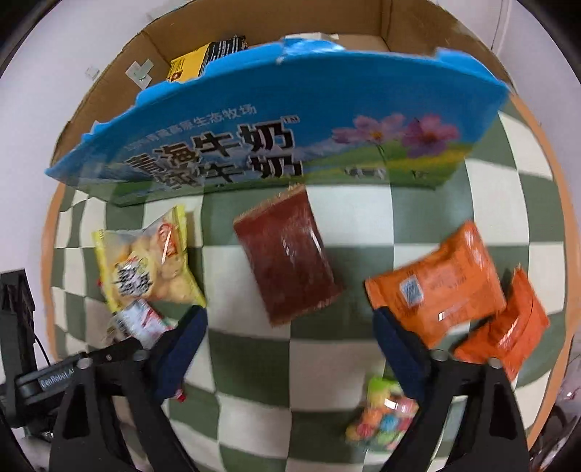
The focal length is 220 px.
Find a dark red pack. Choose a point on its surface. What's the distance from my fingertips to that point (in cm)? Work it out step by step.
Where the fingertips would meet: pixel (290, 305), depth ≈ 12.9 cm
Dark red pack: pixel (286, 257), depth ≈ 16.3 cm
Ahead = object depth - fingertip depth = 16.3 - 12.9 = 3.4 cm
Right of the fingertips ≈ -0.3 cm
Down from the fingertips ≈ -2.6 cm
Total distance = √(ahead² + right² + down²) = √(3.4² + (-0.3)² + (-2.6)²) = 4.3 cm
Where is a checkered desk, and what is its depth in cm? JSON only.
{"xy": [363, 225], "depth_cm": 16.0}
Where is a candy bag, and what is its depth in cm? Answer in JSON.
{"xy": [381, 417], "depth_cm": 13.0}
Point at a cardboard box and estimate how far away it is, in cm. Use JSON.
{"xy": [275, 145], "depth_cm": 11.8}
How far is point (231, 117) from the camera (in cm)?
9.3
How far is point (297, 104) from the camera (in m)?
0.085
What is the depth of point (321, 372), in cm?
15.6
